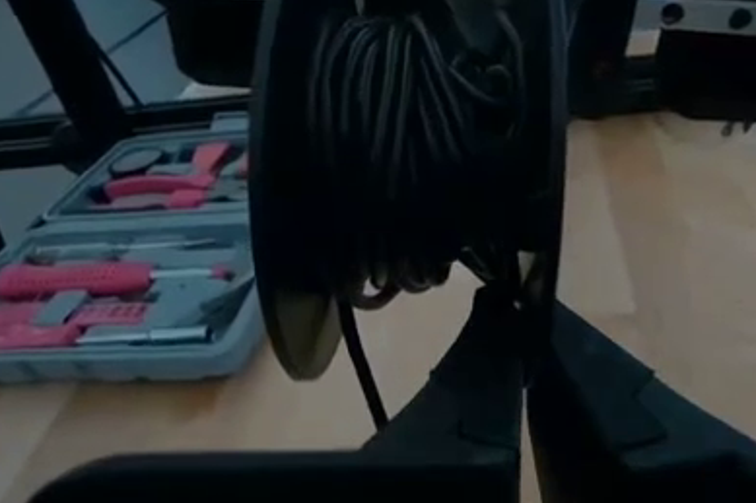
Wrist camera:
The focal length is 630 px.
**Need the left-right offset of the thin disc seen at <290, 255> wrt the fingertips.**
Should be 3.6 cm left.

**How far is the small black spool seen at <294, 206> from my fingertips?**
Estimated at 4.3 cm.

